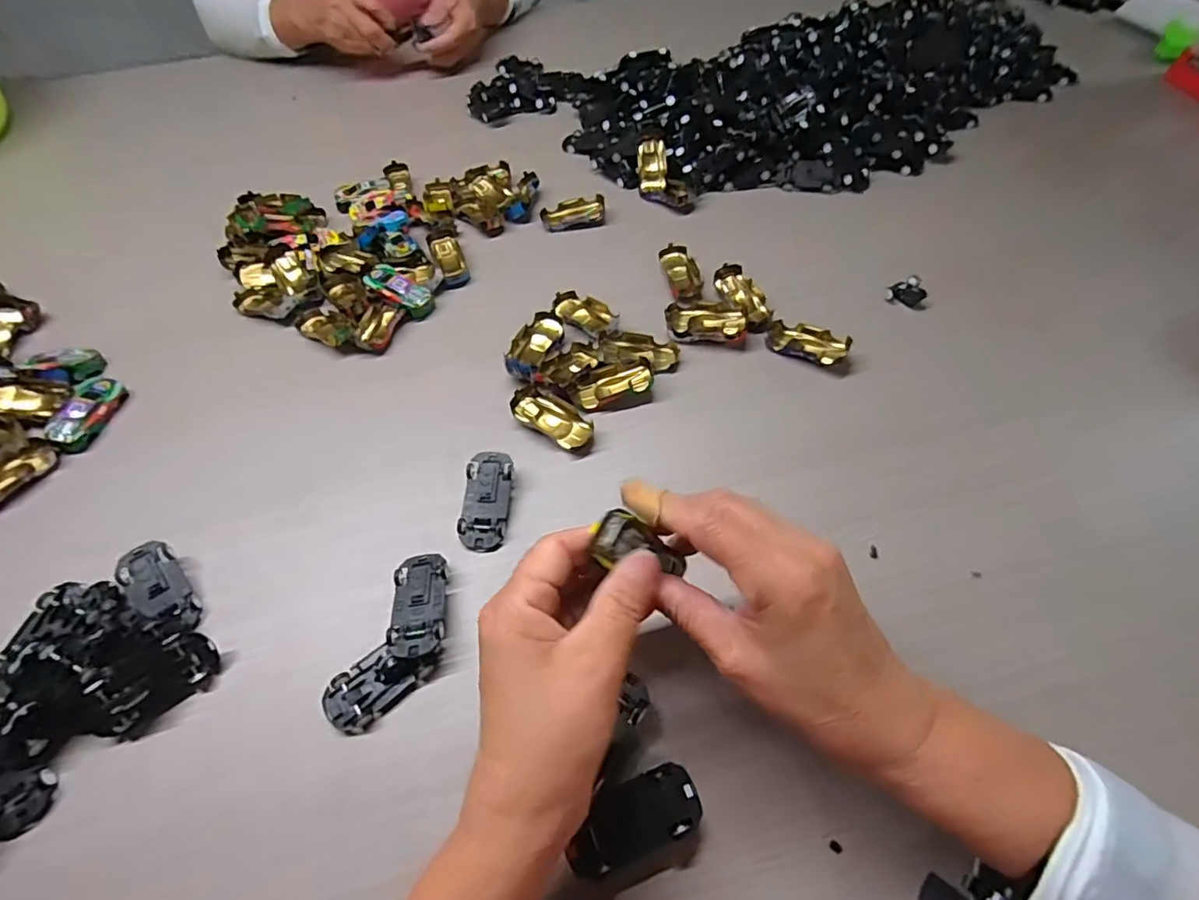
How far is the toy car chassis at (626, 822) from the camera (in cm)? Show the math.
Edges: (566, 854), (701, 802)
True size ≈ 6.9 cm
Size in pixels = √((701 − 566)² + (854 − 802)²) = 145 px
Focal length ≈ 570 px
Distance from the camera = focal length × true size ÷ size in pixels = 570 × 6.9 ÷ 145 = 27.1 cm
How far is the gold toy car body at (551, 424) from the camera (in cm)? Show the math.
Edges: (513, 394), (593, 443)
True size ≈ 6.8 cm
Size in pixels = √((593 − 513)² + (443 − 394)²) = 94 px
Distance from the camera = focal length × true size ÷ size in pixels = 570 × 6.8 ÷ 94 = 41.2 cm
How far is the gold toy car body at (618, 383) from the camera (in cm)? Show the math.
Edges: (575, 391), (654, 381)
True size ≈ 6.0 cm
Size in pixels = √((654 − 575)² + (391 − 381)²) = 80 px
Distance from the camera = focal length × true size ÷ size in pixels = 570 × 6.0 ÷ 80 = 42.8 cm
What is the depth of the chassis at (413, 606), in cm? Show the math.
Edges: (423, 554), (415, 659)
True size ≈ 6.2 cm
Size in pixels = √((423 − 415)² + (659 − 554)²) = 105 px
Distance from the camera = focal length × true size ÷ size in pixels = 570 × 6.2 ÷ 105 = 33.7 cm
